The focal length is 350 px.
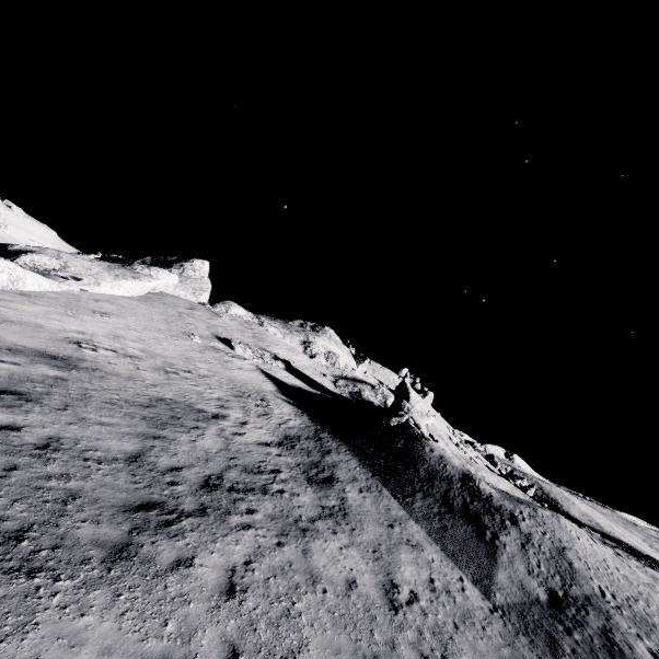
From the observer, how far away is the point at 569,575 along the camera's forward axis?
13.3 meters

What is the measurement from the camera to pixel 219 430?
1492 centimetres

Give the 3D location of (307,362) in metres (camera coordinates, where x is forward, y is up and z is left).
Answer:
(39.31, -3.85, 2.51)

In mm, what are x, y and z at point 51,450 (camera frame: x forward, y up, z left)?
(8553, -2972, 6763)

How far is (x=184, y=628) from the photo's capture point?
5.33 m

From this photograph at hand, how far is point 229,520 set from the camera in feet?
29.1

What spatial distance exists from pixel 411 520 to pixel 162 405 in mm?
11122

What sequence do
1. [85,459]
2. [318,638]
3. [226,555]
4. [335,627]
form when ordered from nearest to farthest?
[318,638], [335,627], [226,555], [85,459]

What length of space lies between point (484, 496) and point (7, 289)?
26.4 metres

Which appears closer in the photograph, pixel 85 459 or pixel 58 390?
pixel 85 459

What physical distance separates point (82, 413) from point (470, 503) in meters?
16.0

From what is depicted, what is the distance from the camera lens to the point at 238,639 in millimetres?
5546

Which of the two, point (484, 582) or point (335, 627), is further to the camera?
point (484, 582)

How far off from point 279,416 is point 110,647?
16.1 m

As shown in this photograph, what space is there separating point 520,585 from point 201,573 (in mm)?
10879

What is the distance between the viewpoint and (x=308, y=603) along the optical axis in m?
7.09

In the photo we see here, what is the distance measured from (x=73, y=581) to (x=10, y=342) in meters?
12.0

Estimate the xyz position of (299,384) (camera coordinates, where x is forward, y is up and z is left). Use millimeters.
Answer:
(29964, -4811, 2570)

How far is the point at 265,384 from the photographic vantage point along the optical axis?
83.2 ft

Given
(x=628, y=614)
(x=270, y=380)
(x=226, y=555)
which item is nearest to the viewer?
(x=226, y=555)

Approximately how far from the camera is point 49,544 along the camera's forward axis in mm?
5787

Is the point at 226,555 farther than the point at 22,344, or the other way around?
the point at 22,344

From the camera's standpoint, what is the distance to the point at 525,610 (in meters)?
10.6
